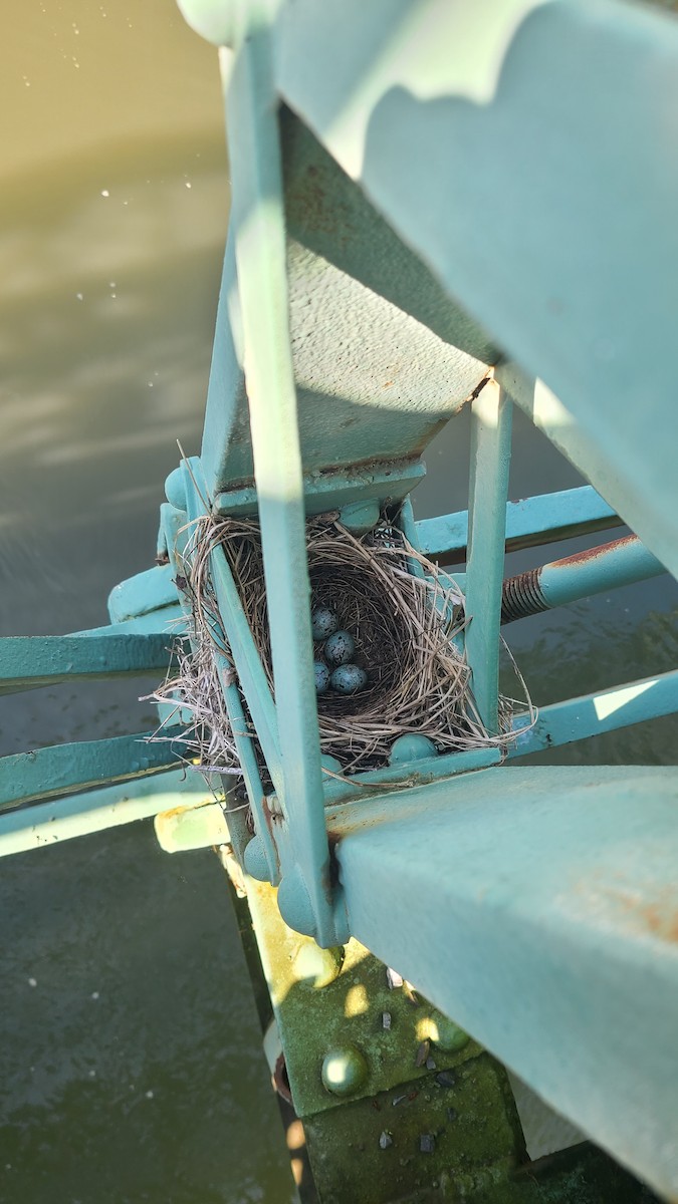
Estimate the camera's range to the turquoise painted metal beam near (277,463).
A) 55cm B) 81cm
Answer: B
